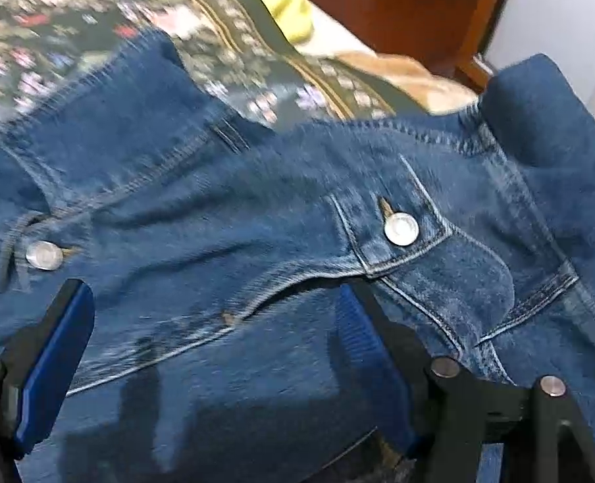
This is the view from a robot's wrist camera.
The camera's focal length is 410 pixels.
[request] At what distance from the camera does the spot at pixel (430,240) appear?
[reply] Approx. 20.4 centimetres
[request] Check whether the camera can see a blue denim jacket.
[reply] Yes
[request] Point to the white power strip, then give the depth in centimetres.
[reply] White power strip not visible
